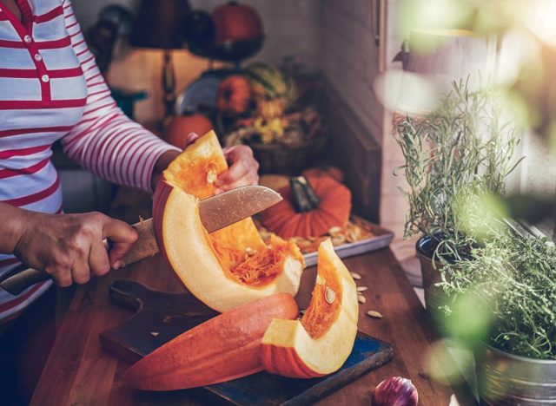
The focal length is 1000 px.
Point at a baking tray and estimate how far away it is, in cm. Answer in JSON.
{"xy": [360, 245], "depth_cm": 201.9}
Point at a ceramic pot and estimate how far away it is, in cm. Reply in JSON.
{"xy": [431, 282], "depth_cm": 164.9}
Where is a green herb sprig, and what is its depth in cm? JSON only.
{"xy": [454, 166], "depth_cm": 163.0}
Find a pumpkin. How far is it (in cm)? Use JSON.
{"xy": [222, 249], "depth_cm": 175.8}
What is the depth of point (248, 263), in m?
1.739
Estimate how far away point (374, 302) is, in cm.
181.1
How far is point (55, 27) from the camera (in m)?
1.867
